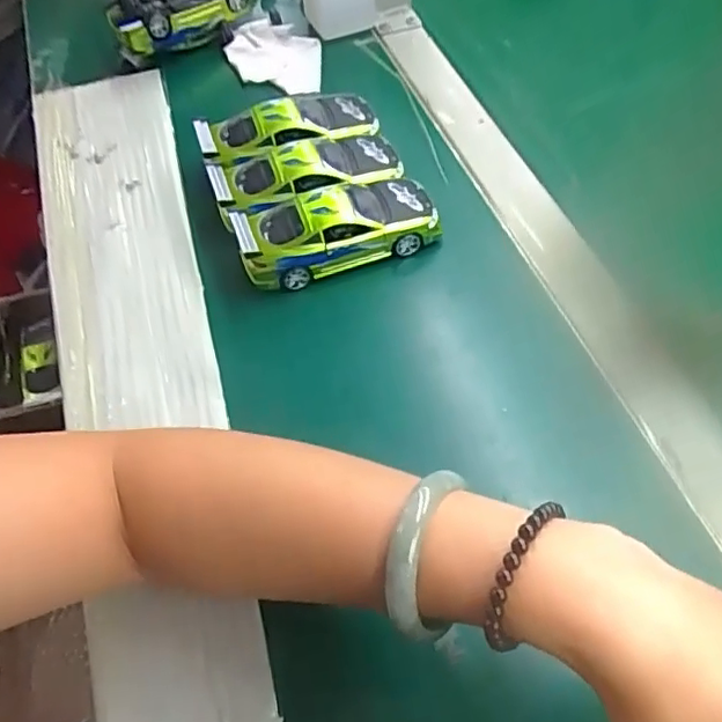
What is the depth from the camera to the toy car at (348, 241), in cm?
44.2
